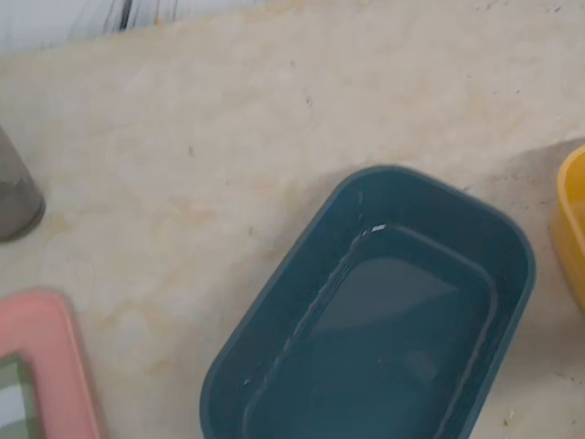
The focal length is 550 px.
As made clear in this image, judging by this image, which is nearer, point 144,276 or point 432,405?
point 432,405

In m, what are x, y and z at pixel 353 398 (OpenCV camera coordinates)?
(0.047, 0.124, 0.395)

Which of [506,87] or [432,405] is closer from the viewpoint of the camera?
[432,405]

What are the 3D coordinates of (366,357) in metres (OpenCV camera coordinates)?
(0.059, 0.099, 0.409)

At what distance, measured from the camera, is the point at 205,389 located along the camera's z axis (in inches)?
13.82

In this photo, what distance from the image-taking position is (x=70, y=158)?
1.764ft

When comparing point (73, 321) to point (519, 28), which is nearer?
point (73, 321)

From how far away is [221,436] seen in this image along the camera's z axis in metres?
0.342

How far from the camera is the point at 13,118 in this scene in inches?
22.39

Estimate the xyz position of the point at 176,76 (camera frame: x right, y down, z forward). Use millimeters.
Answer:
(-111, -133, 579)

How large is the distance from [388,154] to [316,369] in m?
0.201

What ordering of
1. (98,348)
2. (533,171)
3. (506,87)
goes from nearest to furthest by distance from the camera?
(98,348) → (533,171) → (506,87)

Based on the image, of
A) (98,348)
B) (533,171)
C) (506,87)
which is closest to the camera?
(98,348)

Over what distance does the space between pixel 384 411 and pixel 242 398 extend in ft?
0.336

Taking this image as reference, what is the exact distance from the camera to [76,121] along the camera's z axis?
56.0 cm

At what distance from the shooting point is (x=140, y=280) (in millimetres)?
465

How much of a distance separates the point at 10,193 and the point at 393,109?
339mm

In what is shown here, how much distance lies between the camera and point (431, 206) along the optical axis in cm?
43.2

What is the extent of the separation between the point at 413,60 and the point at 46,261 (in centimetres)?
38.5

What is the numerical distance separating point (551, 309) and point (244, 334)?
0.786 feet

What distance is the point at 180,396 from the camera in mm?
413

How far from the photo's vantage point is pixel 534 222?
0.452 metres

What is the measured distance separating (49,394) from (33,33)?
37.6 centimetres
